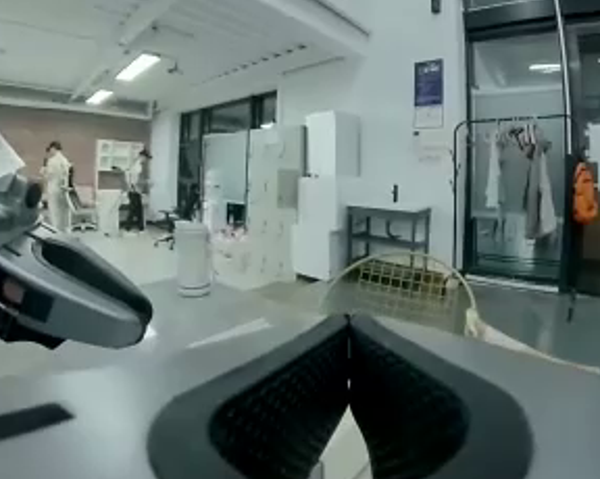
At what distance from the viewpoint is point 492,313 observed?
2.17 m

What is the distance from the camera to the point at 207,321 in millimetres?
668

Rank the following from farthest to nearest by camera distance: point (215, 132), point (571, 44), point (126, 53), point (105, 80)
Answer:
1. point (215, 132)
2. point (105, 80)
3. point (126, 53)
4. point (571, 44)

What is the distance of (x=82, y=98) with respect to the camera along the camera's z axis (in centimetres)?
495.7

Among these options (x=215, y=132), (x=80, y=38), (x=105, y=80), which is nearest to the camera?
(x=80, y=38)

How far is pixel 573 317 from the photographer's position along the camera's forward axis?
182.6 centimetres

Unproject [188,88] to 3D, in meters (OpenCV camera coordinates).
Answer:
(-2.046, -2.551, 5.055)

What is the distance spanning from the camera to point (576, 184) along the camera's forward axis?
66.00 inches

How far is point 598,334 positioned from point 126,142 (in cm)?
739.9

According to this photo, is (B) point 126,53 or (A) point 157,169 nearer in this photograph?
(B) point 126,53

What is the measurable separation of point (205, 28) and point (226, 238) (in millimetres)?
2604

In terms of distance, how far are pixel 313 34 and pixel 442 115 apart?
54.98 inches

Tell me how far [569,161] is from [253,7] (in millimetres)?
2862

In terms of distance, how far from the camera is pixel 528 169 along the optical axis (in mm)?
2213

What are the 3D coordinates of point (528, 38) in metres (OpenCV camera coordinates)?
(2.036, -1.744, 1.970)

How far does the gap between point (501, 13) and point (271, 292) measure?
11.553ft

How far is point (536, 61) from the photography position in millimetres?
1979

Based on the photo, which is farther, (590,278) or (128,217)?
(128,217)

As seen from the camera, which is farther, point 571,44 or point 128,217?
point 128,217

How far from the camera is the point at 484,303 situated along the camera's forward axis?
7.704 ft

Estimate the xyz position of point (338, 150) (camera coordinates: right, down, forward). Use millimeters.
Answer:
(360, -844, 2915)

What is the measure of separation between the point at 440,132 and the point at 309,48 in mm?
1898

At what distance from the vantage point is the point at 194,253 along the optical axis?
77.6cm
